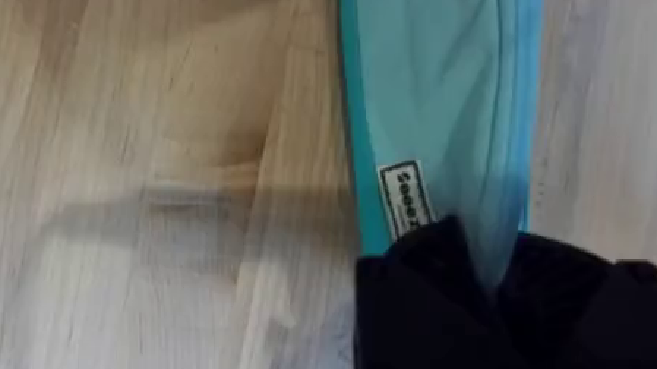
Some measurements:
1. From the camera, how far is the spot at pixel (49, 259)?
about 235mm
2. Estimate the camera's range to the spot at pixel (188, 255).
about 242mm
3. Is the gap between the camera and the spot at pixel (88, 245) smaller than 200mm?
nope
4. Distance of the spot at pixel (344, 309) from the lens?
about 247mm
5. From this vantage point, how far off is the spot at pixel (274, 295)?
about 244mm
6. distance camera the spot at pixel (54, 72)
about 245mm
7. I'd like to know the distance between the spot at pixel (310, 167) and the spot at pixel (88, 245).
about 105mm
8. i need the depth for the spot at pixel (310, 167)
about 253mm
